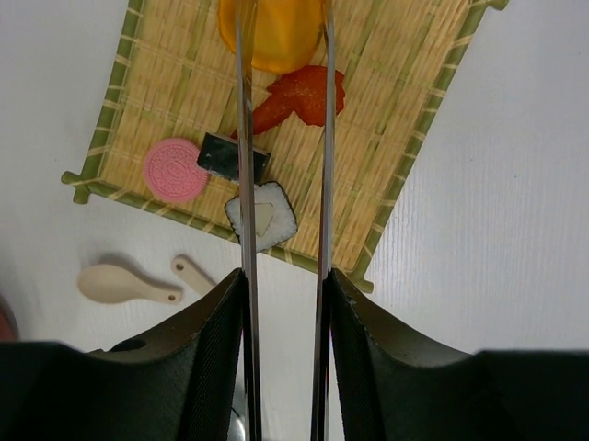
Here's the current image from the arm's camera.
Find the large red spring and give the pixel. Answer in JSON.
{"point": null}
How far is pixel (154,247) from where the picture was taken? Give it in cm. Answer in JSON.
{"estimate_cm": 27.8}
If I'm looking through this camera, how far away is the mat at (404,118)? Give it in cm. Answer in JSON.
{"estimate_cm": 24.6}
